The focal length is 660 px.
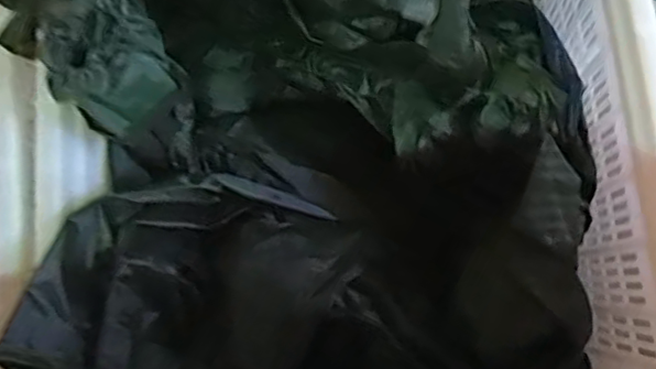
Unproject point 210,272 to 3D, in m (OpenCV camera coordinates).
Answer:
(-0.117, 0.088, 0.706)

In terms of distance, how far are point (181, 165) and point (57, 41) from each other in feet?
0.788

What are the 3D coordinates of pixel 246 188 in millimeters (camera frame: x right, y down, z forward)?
(-82, 3, 700)

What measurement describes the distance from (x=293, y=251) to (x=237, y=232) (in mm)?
63

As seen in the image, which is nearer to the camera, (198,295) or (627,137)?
(627,137)

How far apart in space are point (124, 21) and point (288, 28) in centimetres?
28.8

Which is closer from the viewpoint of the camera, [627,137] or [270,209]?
[627,137]

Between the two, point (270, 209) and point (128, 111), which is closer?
point (128, 111)

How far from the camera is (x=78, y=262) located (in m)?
0.630

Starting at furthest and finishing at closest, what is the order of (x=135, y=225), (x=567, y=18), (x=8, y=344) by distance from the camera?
1. (x=567, y=18)
2. (x=135, y=225)
3. (x=8, y=344)

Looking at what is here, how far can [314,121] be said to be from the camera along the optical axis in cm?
93.4

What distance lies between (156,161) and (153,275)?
169 millimetres

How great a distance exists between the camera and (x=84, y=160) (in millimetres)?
668

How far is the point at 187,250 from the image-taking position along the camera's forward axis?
68.8 cm

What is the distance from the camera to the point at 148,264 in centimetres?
64.2

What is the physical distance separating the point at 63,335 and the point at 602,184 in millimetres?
542

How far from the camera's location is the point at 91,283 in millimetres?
638

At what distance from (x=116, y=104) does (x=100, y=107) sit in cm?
1.5

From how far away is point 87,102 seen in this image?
59.1 centimetres

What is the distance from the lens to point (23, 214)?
25.84 inches

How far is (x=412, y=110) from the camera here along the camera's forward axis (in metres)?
0.734

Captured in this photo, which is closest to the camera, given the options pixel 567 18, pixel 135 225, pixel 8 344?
pixel 8 344

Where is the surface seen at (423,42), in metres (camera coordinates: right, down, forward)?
(0.095, -0.141, 0.638)
